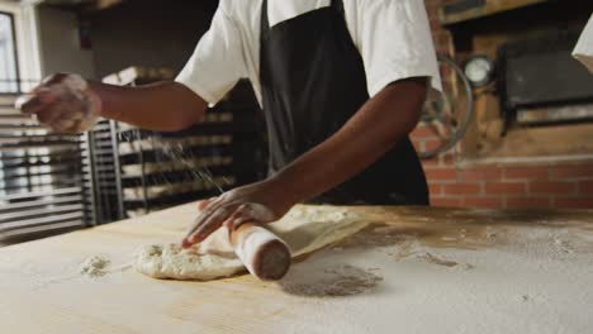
dist the rolling pin located at column 261, row 252 to point column 280, row 13? In centimeters, please. Spell it out. -> Eighty-four centimetres
What's the depth of the dough located at column 223, row 256 in this frame? In centimeters, please. Spell it out. -> One hundred fifteen centimetres
does the rolling pin located at column 261, row 252 exceed 130 centimetres in distance from the camera
True or false? -> False
distance from camera to point column 342, row 168? In centimeters, please. Spell it out. -> One hundred twenty-four centimetres
